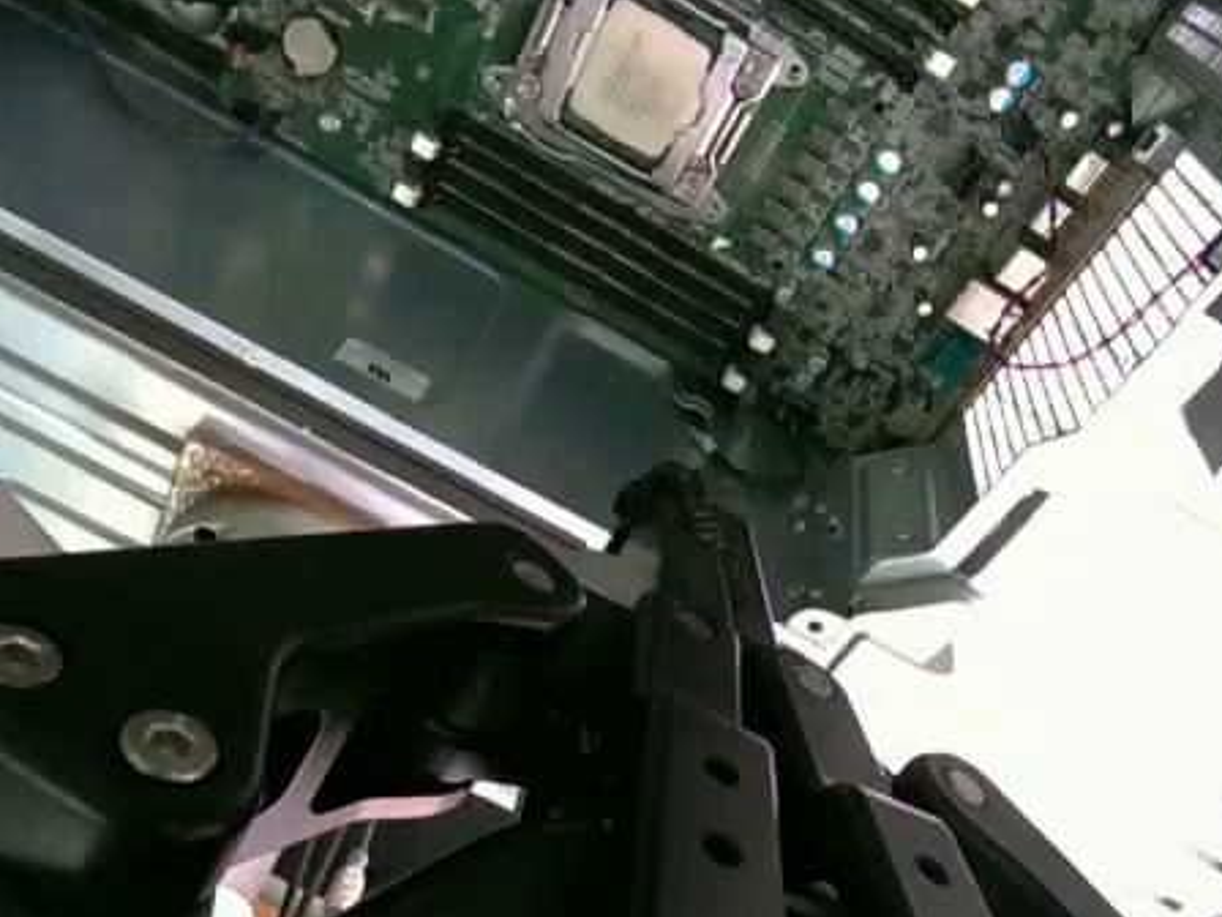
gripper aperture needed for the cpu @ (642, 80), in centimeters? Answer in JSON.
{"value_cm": 4.6}
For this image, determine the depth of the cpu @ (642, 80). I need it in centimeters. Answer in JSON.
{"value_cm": 40.2}
